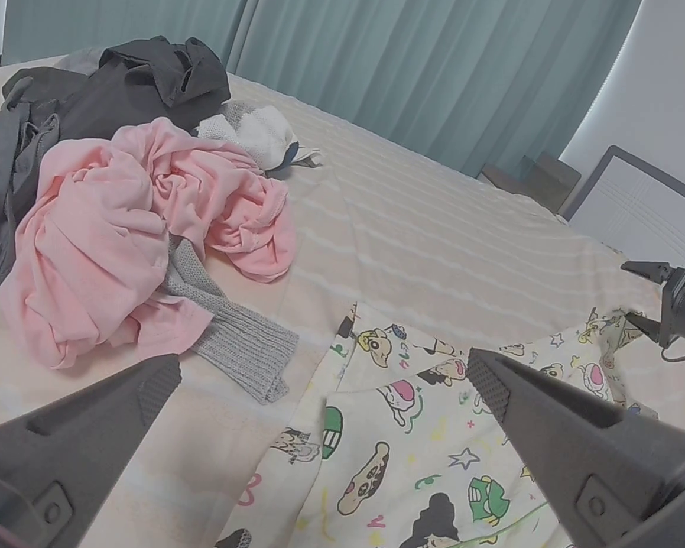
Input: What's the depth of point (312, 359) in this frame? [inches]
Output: Approximately 10.4 inches
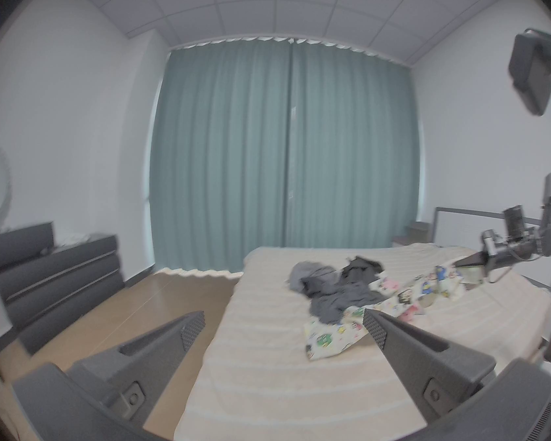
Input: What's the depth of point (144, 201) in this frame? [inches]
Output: Approximately 65.2 inches
